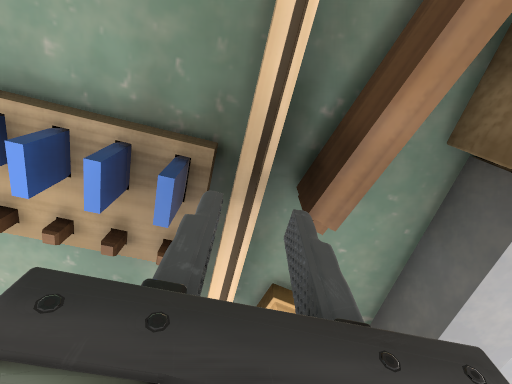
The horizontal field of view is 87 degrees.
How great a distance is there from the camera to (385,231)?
0.251m

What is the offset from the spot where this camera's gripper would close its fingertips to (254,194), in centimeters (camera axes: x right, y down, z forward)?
(0.0, -1.2, 3.1)

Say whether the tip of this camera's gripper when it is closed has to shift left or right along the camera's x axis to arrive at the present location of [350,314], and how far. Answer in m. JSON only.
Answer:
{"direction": "right", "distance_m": 0.031}

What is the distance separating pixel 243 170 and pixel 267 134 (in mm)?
27

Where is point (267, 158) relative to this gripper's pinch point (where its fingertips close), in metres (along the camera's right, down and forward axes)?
(0.008, -0.034, 0.013)

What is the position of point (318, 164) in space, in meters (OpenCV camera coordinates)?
(0.048, -0.021, 0.206)

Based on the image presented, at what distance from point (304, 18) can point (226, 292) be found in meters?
0.198

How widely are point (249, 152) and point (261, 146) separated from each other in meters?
0.013

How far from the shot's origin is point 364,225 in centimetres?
24.9

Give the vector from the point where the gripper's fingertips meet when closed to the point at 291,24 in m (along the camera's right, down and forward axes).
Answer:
(0.020, -0.104, -0.006)

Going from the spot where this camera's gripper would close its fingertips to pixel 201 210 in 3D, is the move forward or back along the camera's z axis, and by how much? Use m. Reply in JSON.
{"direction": "back", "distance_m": 0.028}

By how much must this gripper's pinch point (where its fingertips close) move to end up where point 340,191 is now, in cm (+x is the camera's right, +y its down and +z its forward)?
(5.5, -1.4, 2.2)

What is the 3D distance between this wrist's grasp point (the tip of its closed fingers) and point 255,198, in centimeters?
2.6

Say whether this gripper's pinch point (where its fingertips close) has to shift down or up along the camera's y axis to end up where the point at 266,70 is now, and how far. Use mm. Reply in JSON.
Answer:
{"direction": "up", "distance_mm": 79}

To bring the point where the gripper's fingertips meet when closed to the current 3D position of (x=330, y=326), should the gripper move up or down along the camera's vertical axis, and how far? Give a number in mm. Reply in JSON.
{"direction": "down", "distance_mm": 18}

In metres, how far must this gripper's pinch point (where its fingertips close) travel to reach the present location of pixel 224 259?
0.061

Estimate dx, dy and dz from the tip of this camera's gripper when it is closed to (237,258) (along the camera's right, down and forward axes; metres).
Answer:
(-0.013, 0.036, 0.050)

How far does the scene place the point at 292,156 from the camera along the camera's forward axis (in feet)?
0.729

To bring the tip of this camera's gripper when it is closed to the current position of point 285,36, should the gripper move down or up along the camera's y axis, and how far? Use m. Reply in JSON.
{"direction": "up", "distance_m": 0.093}

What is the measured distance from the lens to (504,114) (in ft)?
0.566
